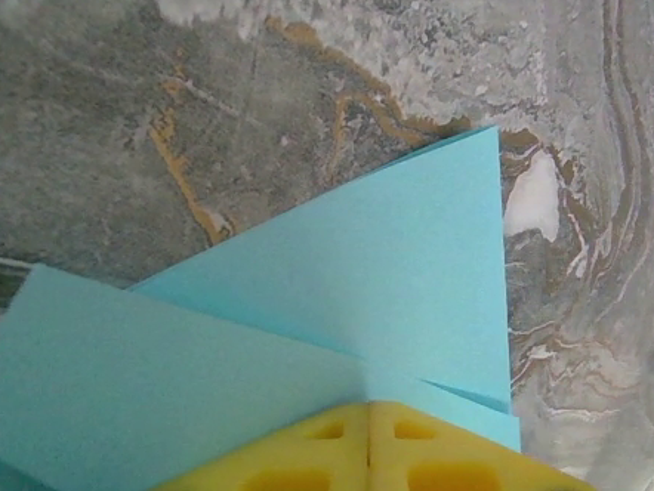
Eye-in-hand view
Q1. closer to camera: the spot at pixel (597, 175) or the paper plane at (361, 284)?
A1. paper plane at (361, 284)

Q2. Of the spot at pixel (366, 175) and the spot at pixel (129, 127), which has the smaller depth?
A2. spot at pixel (129, 127)

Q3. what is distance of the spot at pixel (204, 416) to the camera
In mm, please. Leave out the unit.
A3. 75

